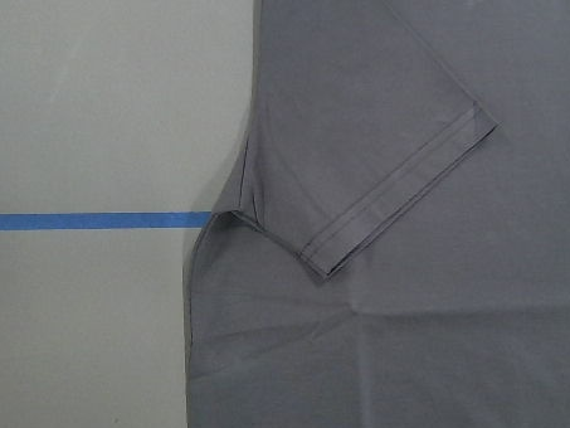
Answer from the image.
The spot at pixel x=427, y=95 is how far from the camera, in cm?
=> approx. 41.0cm
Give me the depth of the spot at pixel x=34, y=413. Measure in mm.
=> approx. 347mm
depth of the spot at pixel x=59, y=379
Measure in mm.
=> approx. 352mm
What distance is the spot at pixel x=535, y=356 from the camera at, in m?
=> approx. 0.372m
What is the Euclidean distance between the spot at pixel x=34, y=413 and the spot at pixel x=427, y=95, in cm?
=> approx. 32.1cm
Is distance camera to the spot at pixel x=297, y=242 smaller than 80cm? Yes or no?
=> yes
